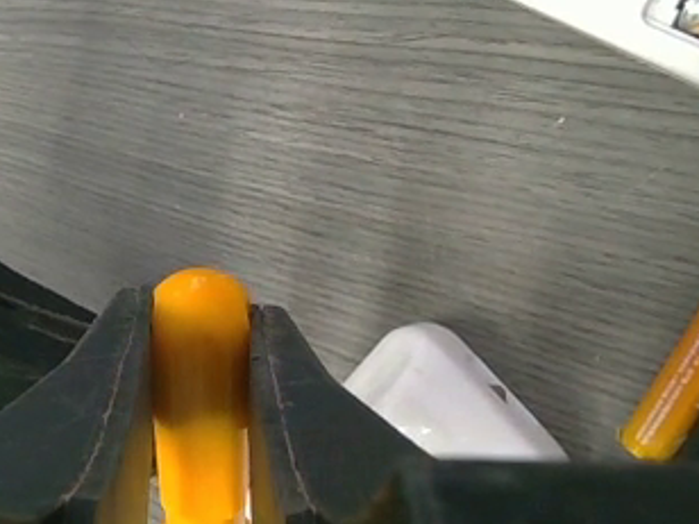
1. How far would I have to move to get from the spot at pixel (302, 55) to the spot at pixel (146, 23) in a straight line, in inches?
Around 2.3 in, point to point.
2. At what distance from the camera does the spot at pixel (302, 55) appear, in inches?
Maybe 8.8 in.
3. Give the range difference of the spot at pixel (278, 314) relative to the spot at pixel (343, 411). Report lengths in inches.
Roughly 1.5 in.
4. Say how far the spot at pixel (135, 454) is from the spot at pixel (343, 411). Report lengths in inches.
Just about 0.9 in.
5. Could you estimate how far the spot at pixel (135, 454) is from the camera, in inches?
Depth: 3.7 in.
6. The spot at pixel (146, 23) nearer to the lens than the spot at pixel (78, 395)?
No.
7. Along the viewing direction, how far away is the spot at pixel (44, 350), in inches?
Around 7.7 in.
